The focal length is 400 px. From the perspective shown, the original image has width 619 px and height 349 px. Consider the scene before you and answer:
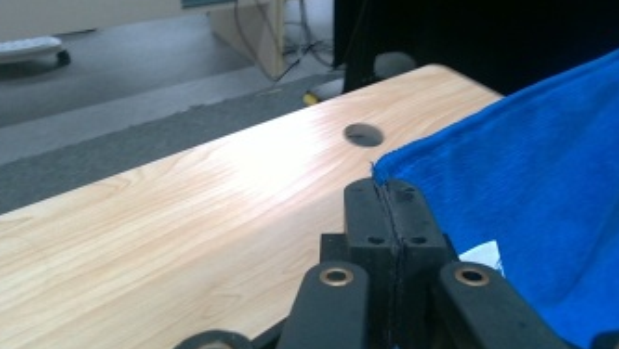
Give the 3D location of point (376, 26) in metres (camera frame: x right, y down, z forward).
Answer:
(0.259, -0.565, 1.550)

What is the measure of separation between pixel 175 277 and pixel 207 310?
41 mm

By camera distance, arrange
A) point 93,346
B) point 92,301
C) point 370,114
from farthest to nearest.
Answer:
point 370,114 > point 92,301 > point 93,346

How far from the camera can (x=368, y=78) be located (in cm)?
166.8

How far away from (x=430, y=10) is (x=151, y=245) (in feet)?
4.854

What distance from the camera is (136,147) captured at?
1346mm

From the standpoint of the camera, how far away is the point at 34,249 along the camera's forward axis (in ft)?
1.088

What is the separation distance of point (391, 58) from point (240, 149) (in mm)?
1422

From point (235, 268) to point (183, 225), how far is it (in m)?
0.067

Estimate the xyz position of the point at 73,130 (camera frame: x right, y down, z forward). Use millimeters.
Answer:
(-778, -143, 1391)

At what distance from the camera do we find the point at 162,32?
6.581 feet

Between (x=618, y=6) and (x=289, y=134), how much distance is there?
39.74 inches

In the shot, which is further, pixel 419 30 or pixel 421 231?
pixel 419 30

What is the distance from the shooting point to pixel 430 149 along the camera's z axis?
16.2 cm

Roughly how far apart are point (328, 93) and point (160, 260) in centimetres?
144.7

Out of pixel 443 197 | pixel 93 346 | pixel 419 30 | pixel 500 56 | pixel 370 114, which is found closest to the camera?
pixel 443 197

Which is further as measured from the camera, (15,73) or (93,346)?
(15,73)

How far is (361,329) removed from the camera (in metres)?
0.058

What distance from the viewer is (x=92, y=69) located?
5.569 feet

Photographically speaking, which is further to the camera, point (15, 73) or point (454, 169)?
point (15, 73)

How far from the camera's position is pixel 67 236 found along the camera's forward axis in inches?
13.56

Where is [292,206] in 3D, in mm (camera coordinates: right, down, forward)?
(-15, 31, 387)

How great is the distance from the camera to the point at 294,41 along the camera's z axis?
1.973m
